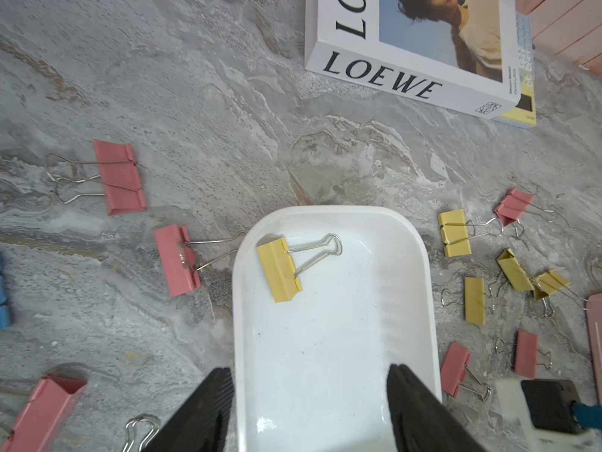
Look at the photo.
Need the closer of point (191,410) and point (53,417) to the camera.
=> point (191,410)
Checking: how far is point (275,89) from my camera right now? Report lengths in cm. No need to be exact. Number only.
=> 26
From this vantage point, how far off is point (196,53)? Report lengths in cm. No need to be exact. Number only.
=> 24
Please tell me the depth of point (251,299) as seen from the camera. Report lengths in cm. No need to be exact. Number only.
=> 23
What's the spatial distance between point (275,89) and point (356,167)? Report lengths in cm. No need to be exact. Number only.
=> 11
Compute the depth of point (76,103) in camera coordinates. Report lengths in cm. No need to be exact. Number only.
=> 21
